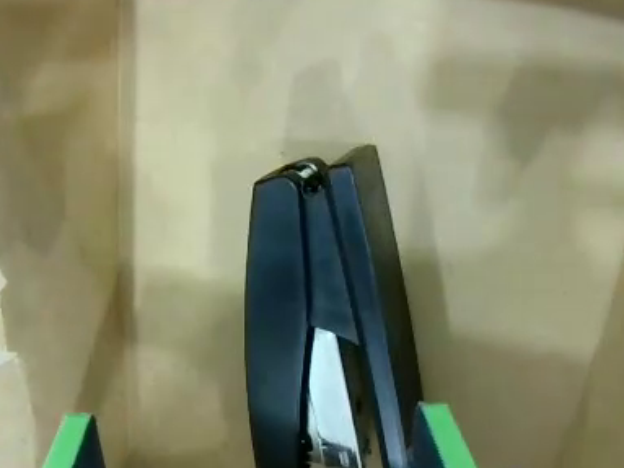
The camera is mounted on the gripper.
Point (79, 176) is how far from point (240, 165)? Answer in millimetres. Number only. 56
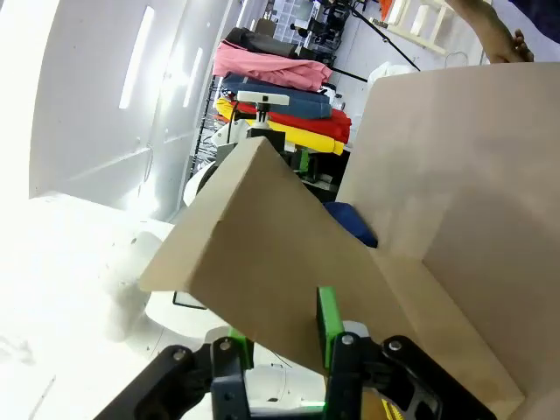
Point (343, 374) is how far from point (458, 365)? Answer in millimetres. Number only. 170
